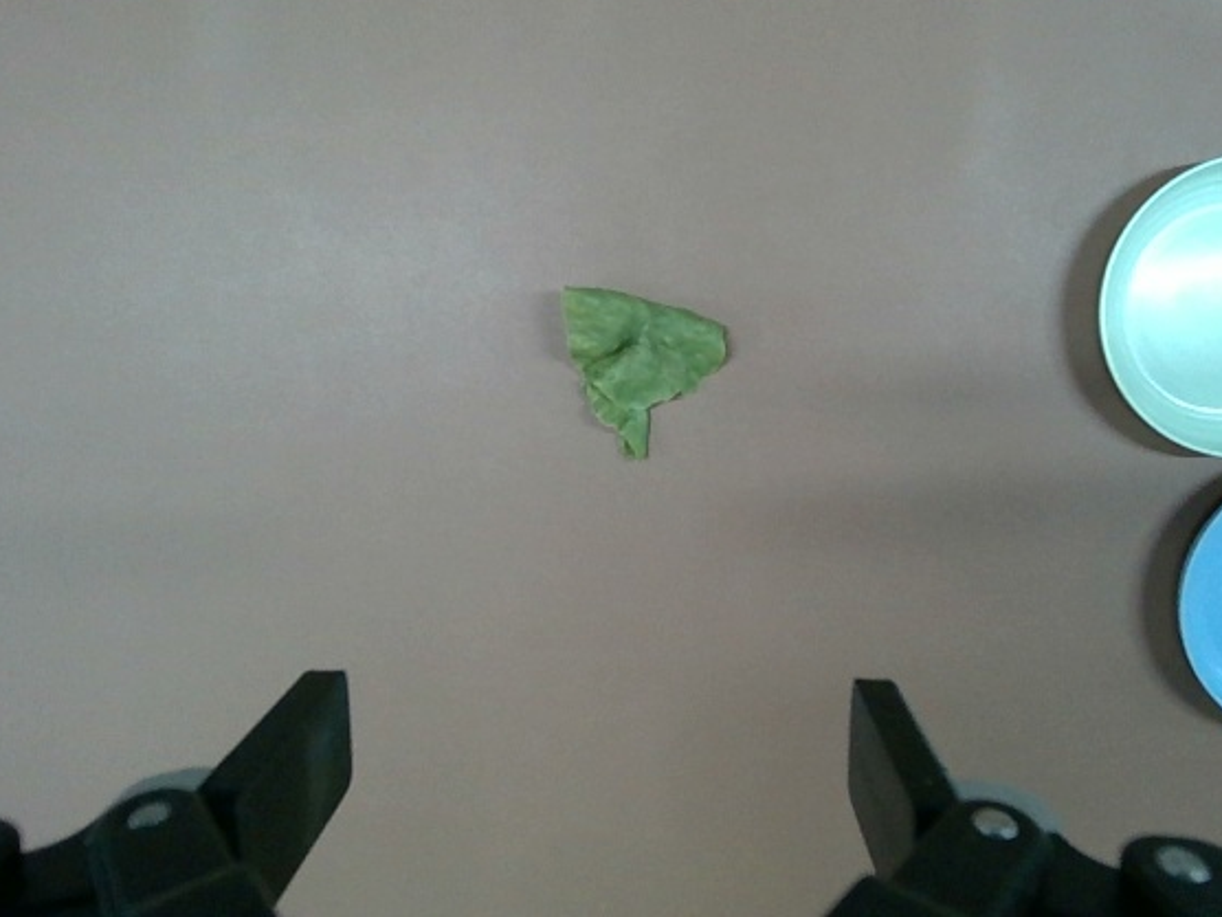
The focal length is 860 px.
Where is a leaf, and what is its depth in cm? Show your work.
Position in the image: (642, 361)
Opposite edges: (561, 294), (679, 395)
Size in pixels = √((679 − 561)² + (395 − 294)²) = 155 px
True size ≈ 10.4 cm
Distance = focal length × true size / size in pixels = 860 × 10.4 / 155 = 57.7 cm
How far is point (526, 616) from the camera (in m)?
0.593
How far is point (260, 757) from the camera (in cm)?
11.9
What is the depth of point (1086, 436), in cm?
58.1
